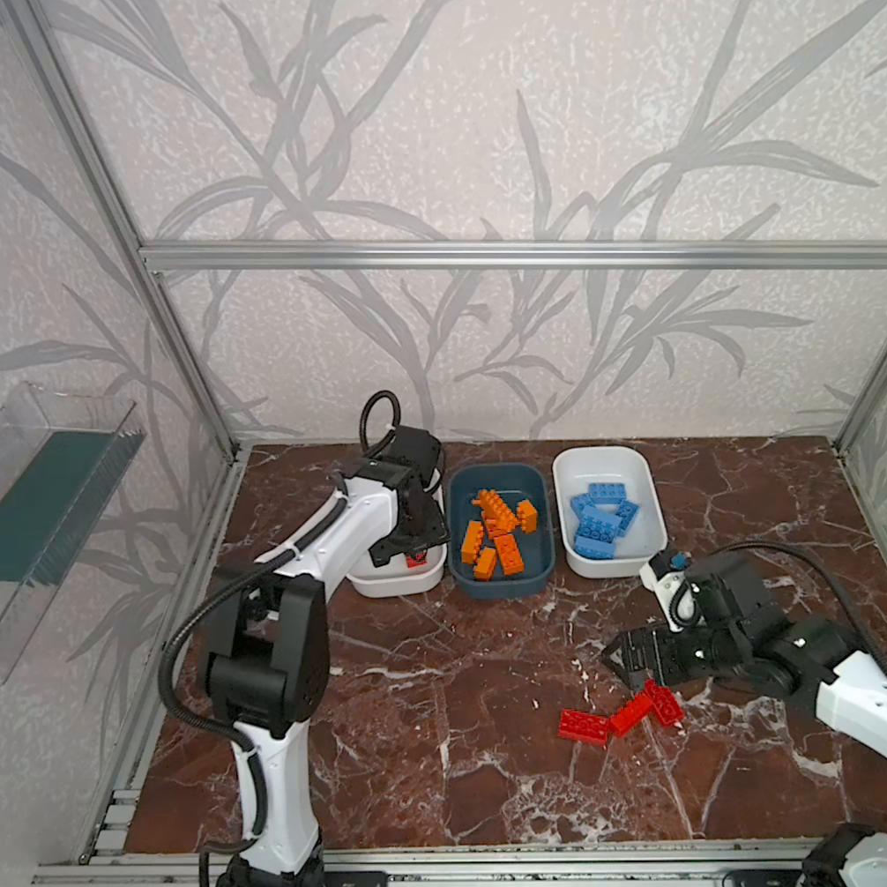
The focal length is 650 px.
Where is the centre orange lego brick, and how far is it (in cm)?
(483, 570), 102.5 cm
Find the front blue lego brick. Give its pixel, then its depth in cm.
(626, 510), 109.1 cm
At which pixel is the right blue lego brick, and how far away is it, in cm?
(581, 504), 110.9 cm
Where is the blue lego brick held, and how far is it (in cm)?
(600, 494), 113.1 cm
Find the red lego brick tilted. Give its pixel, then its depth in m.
(625, 720), 0.874 m
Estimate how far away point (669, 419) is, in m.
1.241
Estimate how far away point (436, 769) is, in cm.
85.0
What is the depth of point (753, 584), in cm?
62.2
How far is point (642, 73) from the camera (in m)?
0.801
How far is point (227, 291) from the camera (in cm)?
102.4
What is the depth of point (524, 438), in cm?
126.9
